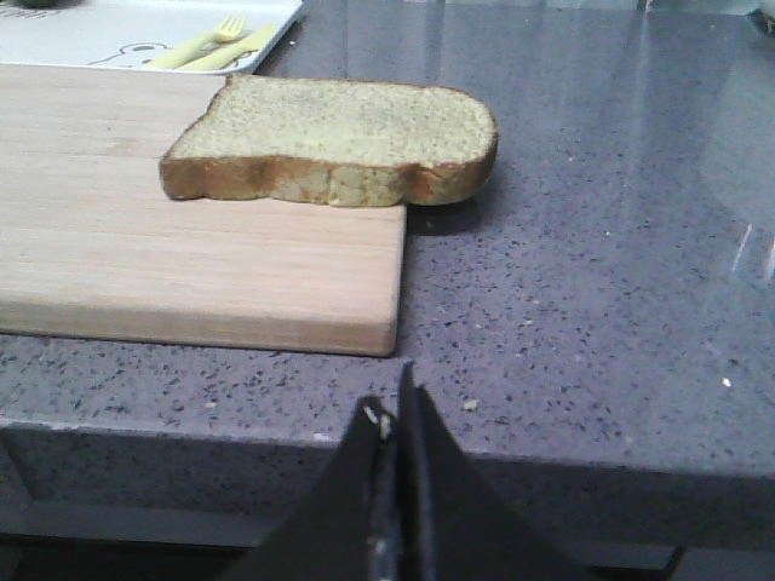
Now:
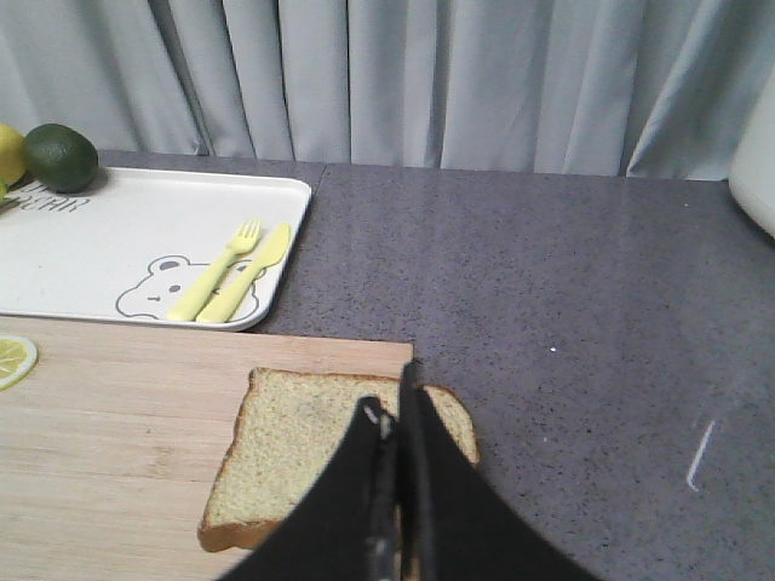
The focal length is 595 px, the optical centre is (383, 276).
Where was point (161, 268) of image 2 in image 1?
[134, 50]
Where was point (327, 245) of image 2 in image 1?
[320, 43]
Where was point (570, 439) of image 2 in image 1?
[599, 159]
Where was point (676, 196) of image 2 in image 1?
[700, 23]
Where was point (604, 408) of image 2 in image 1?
[637, 141]
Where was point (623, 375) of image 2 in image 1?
[655, 122]
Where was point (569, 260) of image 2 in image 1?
[589, 56]
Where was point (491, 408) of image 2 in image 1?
[507, 140]
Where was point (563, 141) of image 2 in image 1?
out of view
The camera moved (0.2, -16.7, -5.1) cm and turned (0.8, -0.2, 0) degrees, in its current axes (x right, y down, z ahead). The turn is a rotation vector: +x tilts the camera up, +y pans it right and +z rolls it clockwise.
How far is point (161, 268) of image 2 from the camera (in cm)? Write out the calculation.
Match in image 1: (134, 50)
Lens distortion: small
Corrected for the turn = (134, 50) rotated by (-0.8, 0.2, 0) degrees = (138, 60)
Disparity in y = 60 - 268 = -208 px
Pixels from centre = 60 - 276 = -216 px
Depth = (focal length * move down - pixels from centre * move ahead) / disparity = (595 * (-16.7) - (-216) * (-5.1)) / (-208) = (-9936.5 - 1101.6) / (-208) = -11038.1 / (-208) = 53.1 cm
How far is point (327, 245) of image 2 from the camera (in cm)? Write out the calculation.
Match in image 1: (320, 43)
Lens distortion: small
Corrected for the turn = (320, 43) rotated by (-0.8, 0.2, 0) degrees = (322, 53)
Disparity in y = 53 - 245 = -192 px
Pixels from centre = 53 - 276 = -223 px
Depth = (focal length * move down - pixels from centre * move ahead) / disparity = (595 * (-16.7) - (-223) * (-5.1)) / (-192) = (-9936.5 - 1137.3) / (-192) = -11073.8 / (-192) = 57.7 cm
